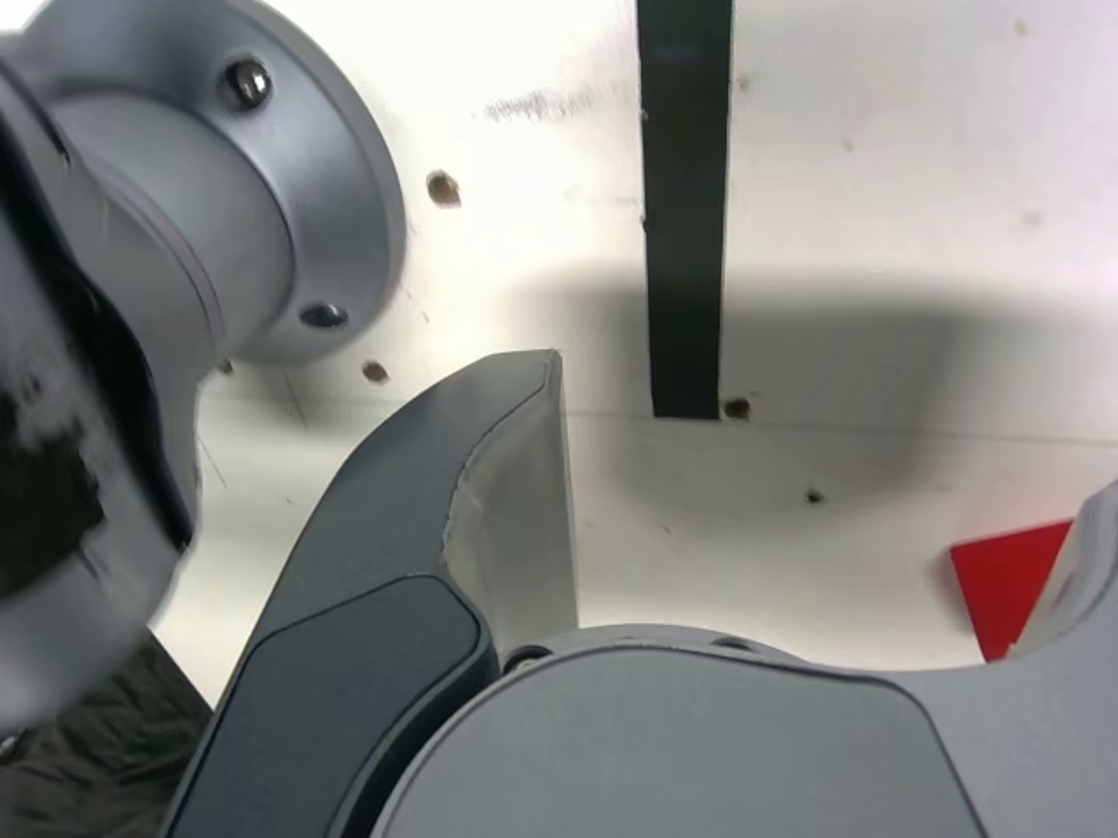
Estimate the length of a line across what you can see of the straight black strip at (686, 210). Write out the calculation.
Physical size: about 2.0 cm
Opposite edges: (643, 210), (724, 210)
Apparent size = 724 - 643 = 81 px
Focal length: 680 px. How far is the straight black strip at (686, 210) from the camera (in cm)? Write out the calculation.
Distance from the camera = focal length * physical size / apparent size = 680 * 2.0 / 81 = 16.8 cm
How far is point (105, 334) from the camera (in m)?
0.123
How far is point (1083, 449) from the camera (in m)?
0.187
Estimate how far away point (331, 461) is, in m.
0.256
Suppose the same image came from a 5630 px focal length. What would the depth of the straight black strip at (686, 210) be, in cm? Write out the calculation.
Distance from the camera = focal length * physical size / apparent size = 5630 * 2.0 / 81 = 139.0 cm
